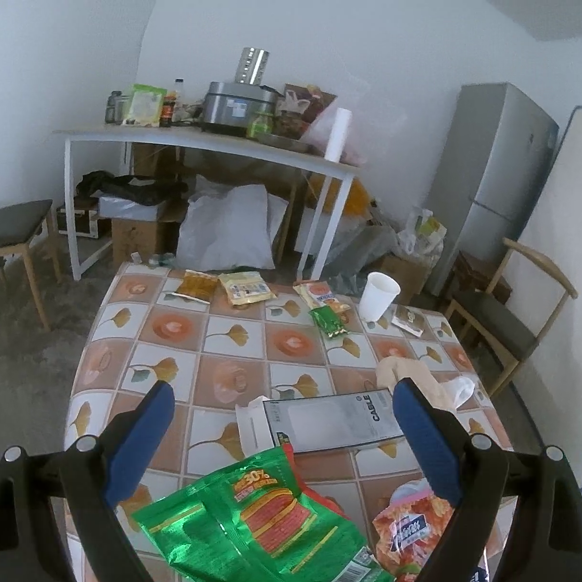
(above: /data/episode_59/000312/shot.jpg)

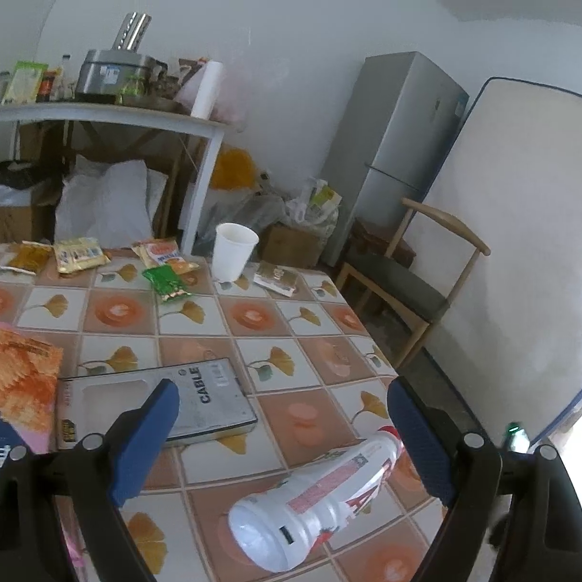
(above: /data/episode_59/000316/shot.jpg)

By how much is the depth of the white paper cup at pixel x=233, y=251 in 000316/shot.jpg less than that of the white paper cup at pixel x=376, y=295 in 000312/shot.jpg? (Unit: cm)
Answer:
9.7 cm
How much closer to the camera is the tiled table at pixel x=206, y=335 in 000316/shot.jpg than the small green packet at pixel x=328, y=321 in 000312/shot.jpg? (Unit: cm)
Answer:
15.1 cm
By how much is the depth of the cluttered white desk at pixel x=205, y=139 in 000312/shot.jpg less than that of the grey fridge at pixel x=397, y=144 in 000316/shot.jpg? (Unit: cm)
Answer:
71.2 cm
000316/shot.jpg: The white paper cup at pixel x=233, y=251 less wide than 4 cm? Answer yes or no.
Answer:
no
